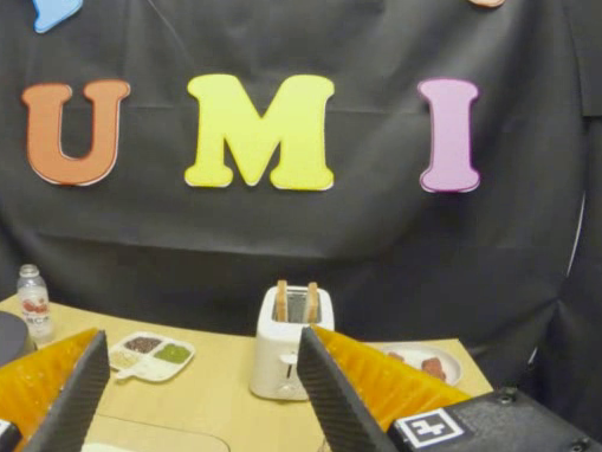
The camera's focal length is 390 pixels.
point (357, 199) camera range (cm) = 93.2
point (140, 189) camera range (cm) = 88.5
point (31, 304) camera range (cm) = 61.2
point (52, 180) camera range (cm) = 84.0
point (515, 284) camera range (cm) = 99.2
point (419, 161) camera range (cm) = 92.0
